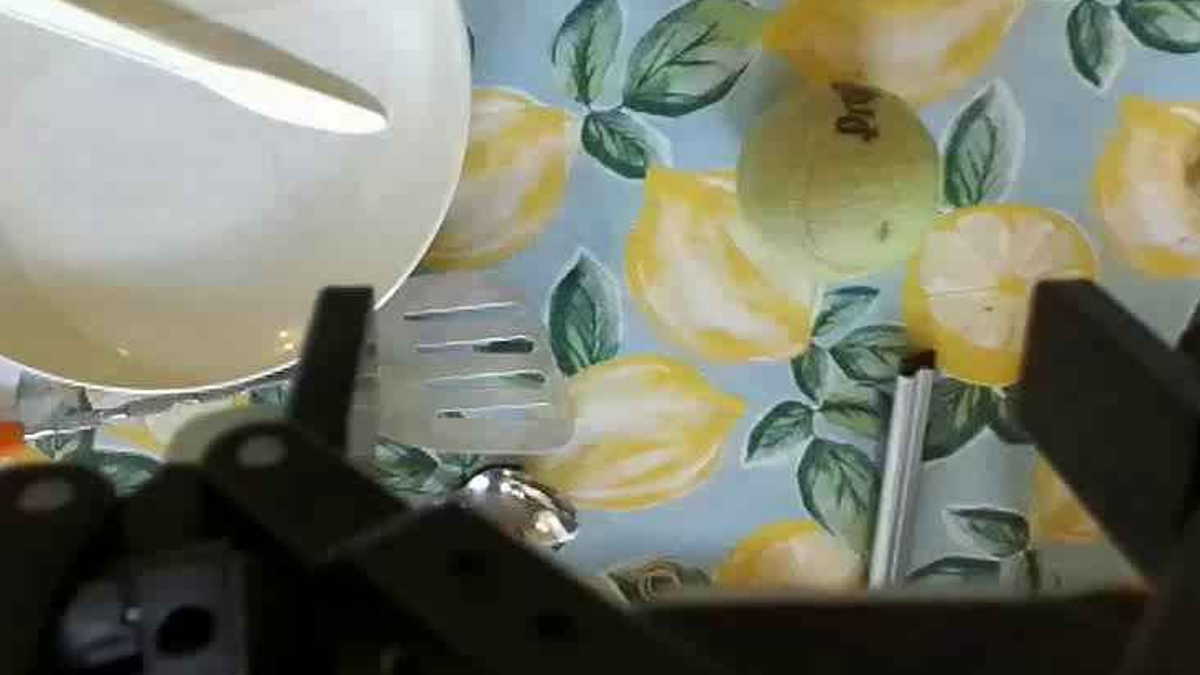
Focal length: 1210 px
Answer: to be horizontally centred in the photo, the metal bar at (899, 474) moves left.
The white knife at (160, 45) lies, in relation to the metal bar at (899, 474), on the left side of it in the image.
In image terms, the vertical direction the metal bar at (899, 474) must move to reach the yellow-green ball at (837, 180) is up.
As the camera sees it, getting the yellow-green ball at (837, 180) to the white plate at (112, 264) takes a move of 25.7 cm left, 3.1 cm down and 3.3 cm forward.
In image terms, the vertical direction the white knife at (160, 45) must move to reach the metal bar at (899, 474) is down.
